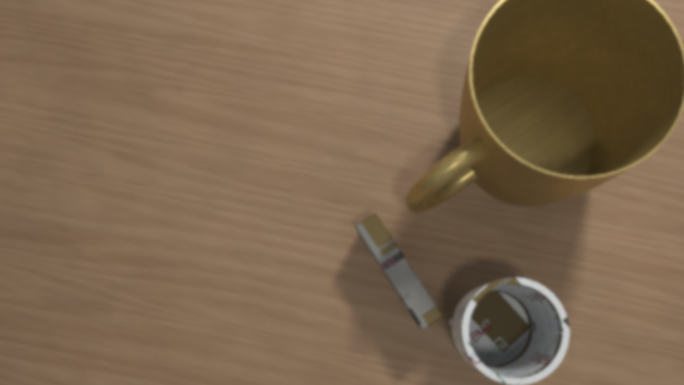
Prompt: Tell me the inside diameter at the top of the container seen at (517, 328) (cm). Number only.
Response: 4.2

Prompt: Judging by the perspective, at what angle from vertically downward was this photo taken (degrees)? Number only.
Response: 12

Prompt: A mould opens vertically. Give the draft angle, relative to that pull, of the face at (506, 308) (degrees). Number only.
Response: 90

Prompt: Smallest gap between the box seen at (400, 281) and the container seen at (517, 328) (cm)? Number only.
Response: 0.6

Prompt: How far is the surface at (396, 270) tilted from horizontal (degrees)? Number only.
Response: 1

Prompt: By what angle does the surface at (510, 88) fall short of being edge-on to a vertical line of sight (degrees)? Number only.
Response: 90

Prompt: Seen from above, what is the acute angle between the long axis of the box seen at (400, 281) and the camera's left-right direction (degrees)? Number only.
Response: 58

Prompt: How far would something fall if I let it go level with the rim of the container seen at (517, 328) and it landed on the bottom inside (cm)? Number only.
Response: 7.0

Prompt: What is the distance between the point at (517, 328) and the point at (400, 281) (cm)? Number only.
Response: 7.5

